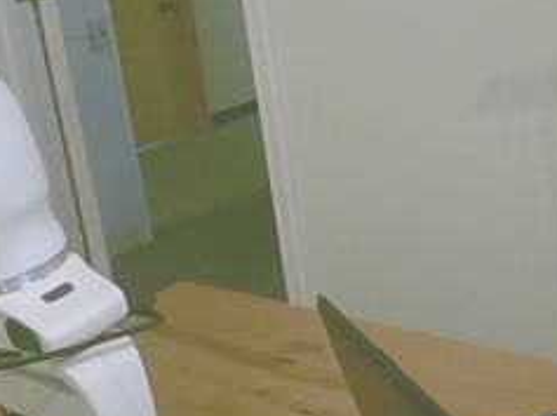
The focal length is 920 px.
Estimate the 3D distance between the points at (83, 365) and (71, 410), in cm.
5.4
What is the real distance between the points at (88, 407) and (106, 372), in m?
0.03
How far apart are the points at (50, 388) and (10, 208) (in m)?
0.13
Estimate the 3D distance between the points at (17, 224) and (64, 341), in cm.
8.3
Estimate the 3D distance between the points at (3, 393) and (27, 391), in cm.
3.8
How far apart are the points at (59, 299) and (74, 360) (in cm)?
4.1
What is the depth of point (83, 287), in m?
0.60
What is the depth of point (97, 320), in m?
0.59
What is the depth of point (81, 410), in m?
0.60
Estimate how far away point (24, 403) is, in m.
0.66
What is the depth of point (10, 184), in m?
0.58
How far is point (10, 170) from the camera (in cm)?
58.2
